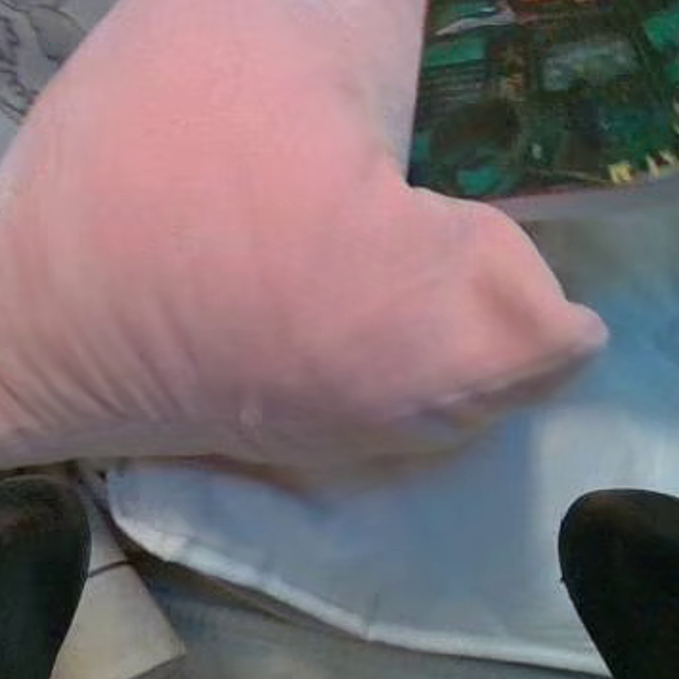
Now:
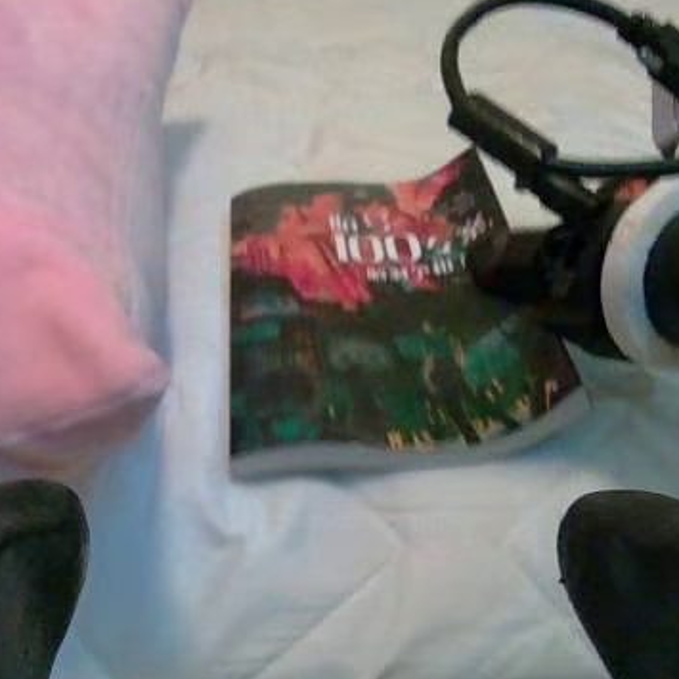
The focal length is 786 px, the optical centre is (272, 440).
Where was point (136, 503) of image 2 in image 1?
[514, 449]
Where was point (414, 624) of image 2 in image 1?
out of view
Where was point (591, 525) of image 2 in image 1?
on the gripper
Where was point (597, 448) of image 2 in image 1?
out of view
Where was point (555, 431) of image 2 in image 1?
out of view
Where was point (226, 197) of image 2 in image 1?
hidden
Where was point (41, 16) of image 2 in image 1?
out of view
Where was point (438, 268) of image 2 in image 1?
out of view
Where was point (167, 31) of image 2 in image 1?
out of view
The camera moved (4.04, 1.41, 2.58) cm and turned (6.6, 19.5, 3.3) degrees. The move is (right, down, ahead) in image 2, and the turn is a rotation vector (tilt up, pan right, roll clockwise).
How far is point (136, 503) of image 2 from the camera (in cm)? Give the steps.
Same point in image 1: (514, 449)
Lens distortion: small
With the camera's turn undone = (514, 449) rotated by (-6.6, -19.5, -3.3) degrees = (242, 533)
Shift in x = 242 - 136 = 106 px
Pixels from centre = 242 - 272 = -30 px
Depth = (focal length · move right - pixels from centre · move ahead) / shift = (786 · 4.04 - (-30) · 2.58) / 106 = (3175.44 - (-77.4)) / 106 = 3252.84 / 106 = 30.7 cm
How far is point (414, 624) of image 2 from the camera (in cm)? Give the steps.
Same point in image 1: out of view, so can't triangulate
Depth ≈ 29.0 cm
